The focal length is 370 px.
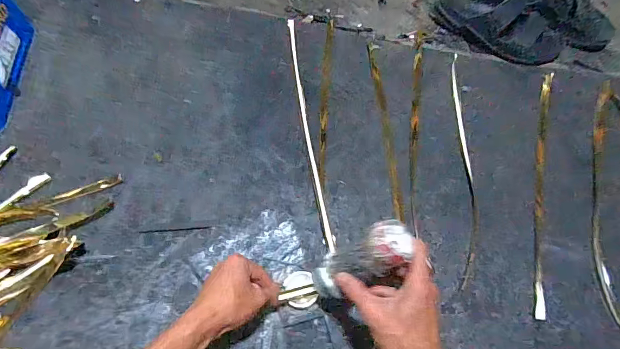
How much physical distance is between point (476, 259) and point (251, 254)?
13.74 inches

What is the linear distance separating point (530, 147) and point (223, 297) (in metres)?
0.56

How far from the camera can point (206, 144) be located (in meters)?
0.62

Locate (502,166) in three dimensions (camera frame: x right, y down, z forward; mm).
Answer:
(328, -14, 623)

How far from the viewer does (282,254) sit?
548 millimetres

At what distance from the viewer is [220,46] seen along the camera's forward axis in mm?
669

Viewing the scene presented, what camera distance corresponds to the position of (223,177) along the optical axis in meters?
0.60

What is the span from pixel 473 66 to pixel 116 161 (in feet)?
2.21

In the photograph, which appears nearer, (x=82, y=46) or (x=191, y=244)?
(x=191, y=244)

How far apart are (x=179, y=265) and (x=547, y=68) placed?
0.75 meters

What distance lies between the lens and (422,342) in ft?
1.21

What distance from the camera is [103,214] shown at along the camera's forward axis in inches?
21.30

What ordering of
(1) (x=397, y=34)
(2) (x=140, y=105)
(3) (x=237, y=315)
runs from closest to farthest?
1. (3) (x=237, y=315)
2. (2) (x=140, y=105)
3. (1) (x=397, y=34)

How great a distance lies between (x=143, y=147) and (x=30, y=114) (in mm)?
181

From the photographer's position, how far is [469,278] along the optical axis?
22.10 inches

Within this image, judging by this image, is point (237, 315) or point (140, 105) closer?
point (237, 315)

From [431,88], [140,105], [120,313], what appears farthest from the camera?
[431,88]

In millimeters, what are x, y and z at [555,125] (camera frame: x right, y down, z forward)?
(446, -88, 664)

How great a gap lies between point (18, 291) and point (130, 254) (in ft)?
0.45

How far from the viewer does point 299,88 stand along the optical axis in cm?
66.4

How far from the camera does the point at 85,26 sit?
0.65m

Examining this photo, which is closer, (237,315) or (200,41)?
(237,315)

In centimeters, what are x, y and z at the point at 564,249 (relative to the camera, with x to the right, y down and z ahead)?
(39.0, 11.5, 56.0)
